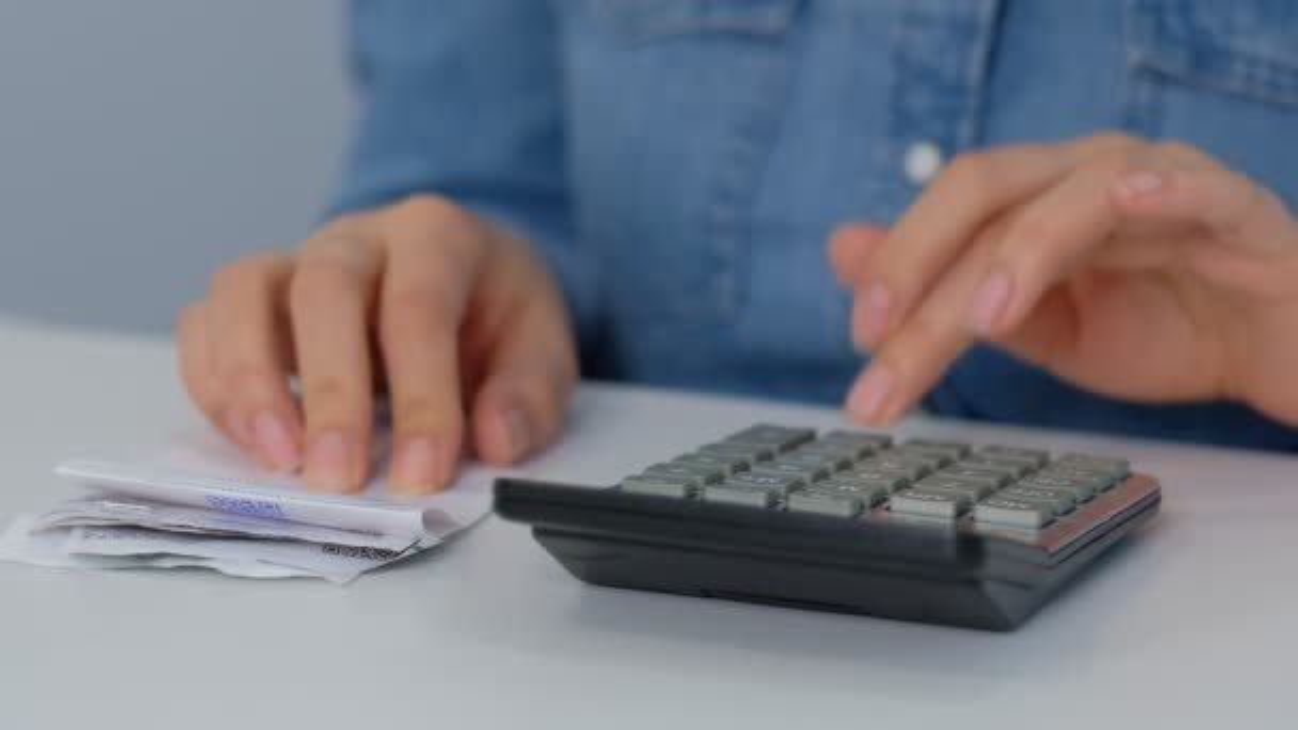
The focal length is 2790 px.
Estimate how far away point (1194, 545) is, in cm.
63.2
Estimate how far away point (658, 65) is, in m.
0.947
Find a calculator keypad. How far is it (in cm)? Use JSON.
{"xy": [884, 477], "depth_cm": 60.8}
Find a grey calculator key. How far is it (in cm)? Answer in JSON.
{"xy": [771, 436], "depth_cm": 65.6}
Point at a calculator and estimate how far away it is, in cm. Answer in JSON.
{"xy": [848, 521], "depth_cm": 54.1}
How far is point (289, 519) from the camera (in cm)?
61.9
